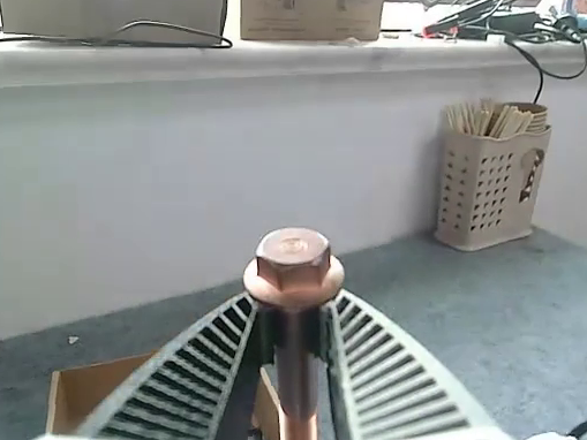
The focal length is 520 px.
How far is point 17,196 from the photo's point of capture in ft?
1.52

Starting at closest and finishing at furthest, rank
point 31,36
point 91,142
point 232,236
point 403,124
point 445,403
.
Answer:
point 445,403 → point 31,36 → point 91,142 → point 232,236 → point 403,124

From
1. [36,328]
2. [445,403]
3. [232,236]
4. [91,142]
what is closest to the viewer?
[445,403]

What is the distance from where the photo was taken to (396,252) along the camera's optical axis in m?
0.69

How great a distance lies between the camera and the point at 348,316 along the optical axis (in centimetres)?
11.5

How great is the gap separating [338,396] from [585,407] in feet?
1.43

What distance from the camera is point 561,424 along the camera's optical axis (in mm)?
420

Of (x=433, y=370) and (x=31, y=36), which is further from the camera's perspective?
(x=31, y=36)

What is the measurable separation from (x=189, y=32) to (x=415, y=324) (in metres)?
0.36

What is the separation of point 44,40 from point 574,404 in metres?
0.54

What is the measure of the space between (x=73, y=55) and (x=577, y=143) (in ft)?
2.35

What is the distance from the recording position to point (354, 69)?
56.0 centimetres

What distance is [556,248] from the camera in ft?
2.35

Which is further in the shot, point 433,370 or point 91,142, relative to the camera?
point 91,142

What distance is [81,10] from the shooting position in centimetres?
42.6

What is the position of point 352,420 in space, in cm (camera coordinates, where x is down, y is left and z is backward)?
(3.4, -1.0, -8.7)

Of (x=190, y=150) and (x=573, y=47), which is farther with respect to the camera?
(x=573, y=47)

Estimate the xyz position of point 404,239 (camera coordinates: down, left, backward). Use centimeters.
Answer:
(2.7, -15.6, -73.1)

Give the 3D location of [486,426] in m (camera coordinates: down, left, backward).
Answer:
(0.032, -0.030, -0.081)

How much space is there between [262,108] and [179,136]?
93 millimetres

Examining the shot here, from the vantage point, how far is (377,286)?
0.61m

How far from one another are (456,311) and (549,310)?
0.10 metres

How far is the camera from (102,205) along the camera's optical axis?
503 millimetres
